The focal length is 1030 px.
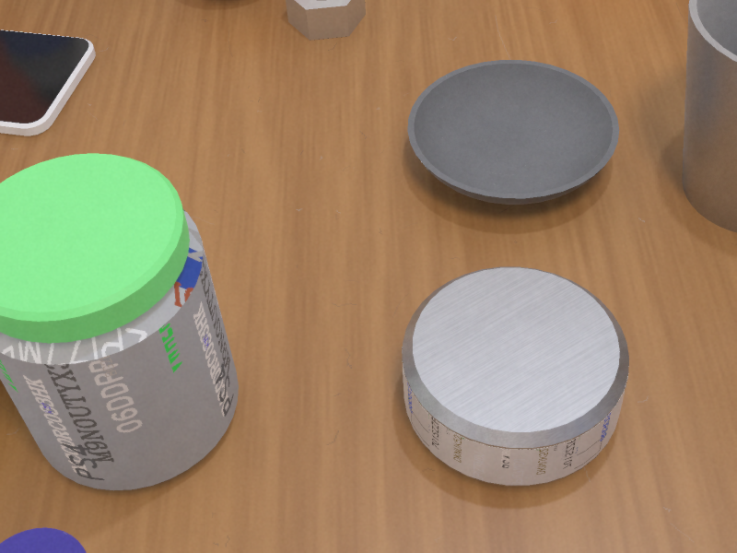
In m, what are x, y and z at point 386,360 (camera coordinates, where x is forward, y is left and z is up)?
(0.428, -0.007, -0.035)

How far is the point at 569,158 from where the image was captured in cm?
49.4

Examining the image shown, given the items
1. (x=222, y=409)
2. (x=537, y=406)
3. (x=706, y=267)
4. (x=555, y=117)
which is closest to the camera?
(x=537, y=406)

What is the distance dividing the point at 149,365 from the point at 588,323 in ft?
0.537

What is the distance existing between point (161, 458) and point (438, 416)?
0.103m

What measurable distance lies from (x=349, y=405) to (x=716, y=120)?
7.47 inches

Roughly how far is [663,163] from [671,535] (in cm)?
19.6

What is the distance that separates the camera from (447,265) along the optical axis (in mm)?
460

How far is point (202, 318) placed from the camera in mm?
357

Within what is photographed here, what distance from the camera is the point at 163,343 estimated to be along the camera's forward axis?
340 millimetres

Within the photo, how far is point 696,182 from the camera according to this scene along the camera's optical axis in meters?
0.461

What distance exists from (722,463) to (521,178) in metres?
0.166

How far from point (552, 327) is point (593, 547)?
8.1 cm

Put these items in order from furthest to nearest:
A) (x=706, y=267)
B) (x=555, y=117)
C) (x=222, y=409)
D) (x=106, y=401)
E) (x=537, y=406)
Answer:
(x=555, y=117) > (x=706, y=267) > (x=222, y=409) > (x=537, y=406) > (x=106, y=401)

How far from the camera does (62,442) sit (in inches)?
14.46

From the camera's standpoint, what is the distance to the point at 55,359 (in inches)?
12.88

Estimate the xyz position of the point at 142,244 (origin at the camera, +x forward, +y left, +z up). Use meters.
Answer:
(0.332, 0.073, 0.010)

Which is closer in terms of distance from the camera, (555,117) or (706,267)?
(706,267)

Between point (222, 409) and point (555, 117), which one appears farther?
point (555, 117)

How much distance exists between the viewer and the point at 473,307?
399 mm

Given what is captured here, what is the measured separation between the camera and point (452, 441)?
373 millimetres

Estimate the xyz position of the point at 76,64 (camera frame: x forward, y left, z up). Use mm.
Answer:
(559, 158, 115)

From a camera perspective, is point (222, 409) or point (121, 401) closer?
point (121, 401)
